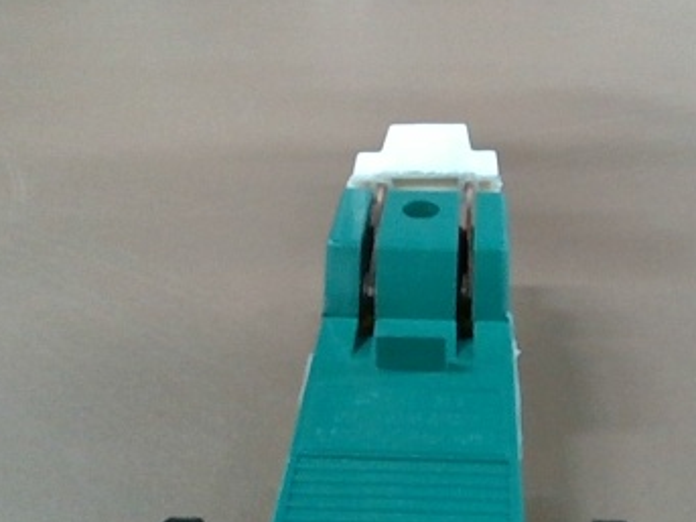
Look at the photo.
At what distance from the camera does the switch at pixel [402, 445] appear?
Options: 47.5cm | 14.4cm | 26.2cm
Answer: 14.4cm
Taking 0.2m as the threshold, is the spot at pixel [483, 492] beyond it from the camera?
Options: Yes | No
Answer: No
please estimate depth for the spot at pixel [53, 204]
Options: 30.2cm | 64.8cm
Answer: 30.2cm
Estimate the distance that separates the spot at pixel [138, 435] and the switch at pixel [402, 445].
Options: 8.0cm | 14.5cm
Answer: 8.0cm
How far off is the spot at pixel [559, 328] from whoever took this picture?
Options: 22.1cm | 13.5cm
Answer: 22.1cm
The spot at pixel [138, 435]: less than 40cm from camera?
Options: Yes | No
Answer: Yes
